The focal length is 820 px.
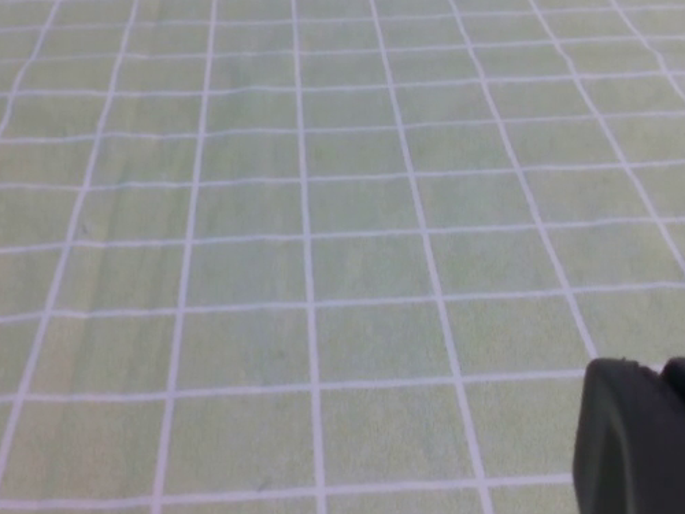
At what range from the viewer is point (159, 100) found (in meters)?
0.434

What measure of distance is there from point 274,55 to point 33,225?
0.598ft

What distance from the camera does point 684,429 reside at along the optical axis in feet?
0.299

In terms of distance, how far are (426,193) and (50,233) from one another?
0.537ft

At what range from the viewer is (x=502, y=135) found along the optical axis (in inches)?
16.01

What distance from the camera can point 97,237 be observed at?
347mm

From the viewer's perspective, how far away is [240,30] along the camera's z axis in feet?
1.627

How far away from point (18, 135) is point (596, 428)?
14.51 inches

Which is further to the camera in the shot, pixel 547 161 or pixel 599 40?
pixel 599 40

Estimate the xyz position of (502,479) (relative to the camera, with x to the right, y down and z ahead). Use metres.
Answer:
(0.049, 0.068, 0.257)

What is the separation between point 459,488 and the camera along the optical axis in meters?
0.255

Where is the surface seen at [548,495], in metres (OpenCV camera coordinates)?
(0.062, 0.072, 0.253)

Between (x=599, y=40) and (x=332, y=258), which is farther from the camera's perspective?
(x=599, y=40)

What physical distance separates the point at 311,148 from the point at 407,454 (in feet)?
0.591

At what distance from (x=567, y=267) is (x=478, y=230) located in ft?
0.132

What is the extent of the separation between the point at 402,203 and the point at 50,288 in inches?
5.94

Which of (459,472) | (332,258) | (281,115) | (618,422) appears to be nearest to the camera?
(618,422)

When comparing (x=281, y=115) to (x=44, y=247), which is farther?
(x=281, y=115)

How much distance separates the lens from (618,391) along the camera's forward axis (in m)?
0.100

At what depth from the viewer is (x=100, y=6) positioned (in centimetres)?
52.2

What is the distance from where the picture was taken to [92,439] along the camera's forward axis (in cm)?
26.9

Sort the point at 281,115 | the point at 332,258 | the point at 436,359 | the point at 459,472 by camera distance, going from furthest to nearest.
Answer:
the point at 281,115 > the point at 332,258 > the point at 436,359 > the point at 459,472

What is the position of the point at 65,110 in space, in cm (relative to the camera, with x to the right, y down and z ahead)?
(-14.3, -7.6, 42.6)
